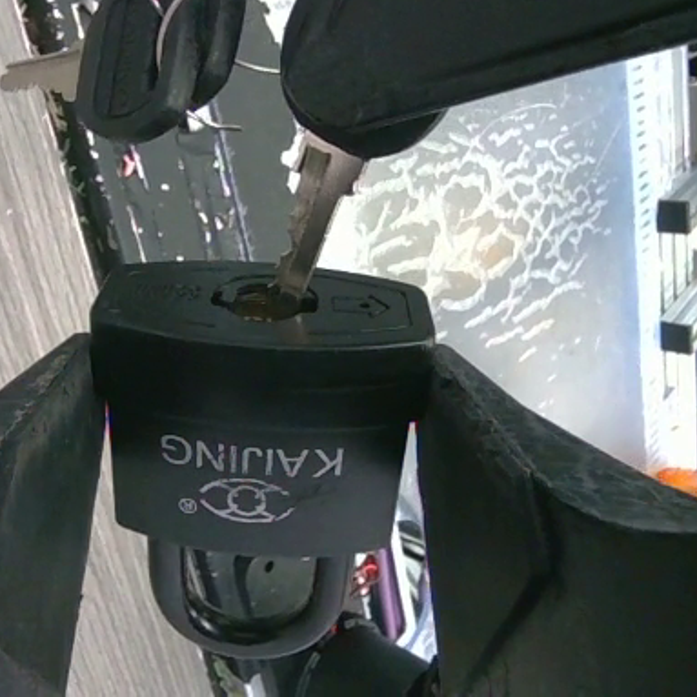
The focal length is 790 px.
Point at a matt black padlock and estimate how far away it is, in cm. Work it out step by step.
Position in the image: (262, 406)
Edges: (98, 394), (408, 424)
Size in the image = √((408 − 98)² + (424 − 394)²) = 311 px
Physical size ≈ 5.0 cm
Depth = focal length × physical size / size in the image = 790 × 5.0 / 311 = 12.7 cm
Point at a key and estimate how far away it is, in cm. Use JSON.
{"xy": [326, 168], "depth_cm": 11.8}
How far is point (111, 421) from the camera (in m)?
0.130
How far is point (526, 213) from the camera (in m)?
0.517
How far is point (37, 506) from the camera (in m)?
0.096
